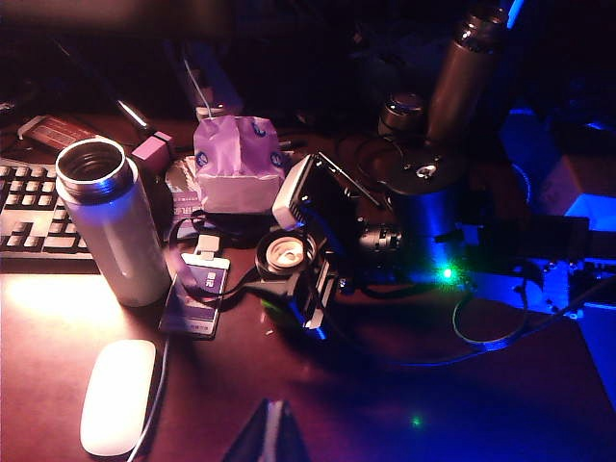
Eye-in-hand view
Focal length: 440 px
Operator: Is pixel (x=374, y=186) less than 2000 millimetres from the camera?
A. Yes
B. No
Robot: A
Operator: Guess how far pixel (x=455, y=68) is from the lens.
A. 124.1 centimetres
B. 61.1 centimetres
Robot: B
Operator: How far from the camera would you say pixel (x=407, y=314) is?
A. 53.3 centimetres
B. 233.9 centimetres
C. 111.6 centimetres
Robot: A
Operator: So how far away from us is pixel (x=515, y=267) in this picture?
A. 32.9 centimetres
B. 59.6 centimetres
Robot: A
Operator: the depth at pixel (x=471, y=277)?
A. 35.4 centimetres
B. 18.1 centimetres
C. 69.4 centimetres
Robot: A
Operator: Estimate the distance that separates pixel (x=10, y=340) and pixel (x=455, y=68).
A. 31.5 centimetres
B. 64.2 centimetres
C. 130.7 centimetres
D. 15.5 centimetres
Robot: B
